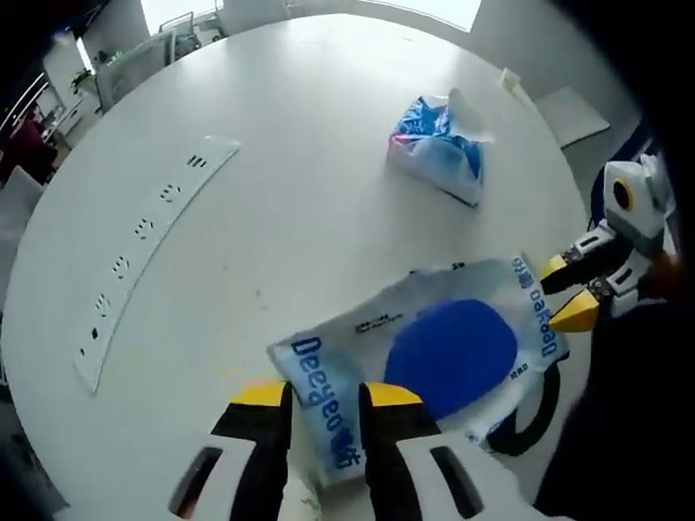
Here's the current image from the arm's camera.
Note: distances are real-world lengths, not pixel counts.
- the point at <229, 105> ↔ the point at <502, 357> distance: 41 cm
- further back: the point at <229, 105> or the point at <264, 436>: the point at <229, 105>
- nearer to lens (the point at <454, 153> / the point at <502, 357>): the point at <502, 357>
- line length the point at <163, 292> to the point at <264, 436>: 16 cm
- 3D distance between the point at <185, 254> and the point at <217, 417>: 13 cm
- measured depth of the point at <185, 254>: 16 cm
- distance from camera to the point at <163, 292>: 15 cm
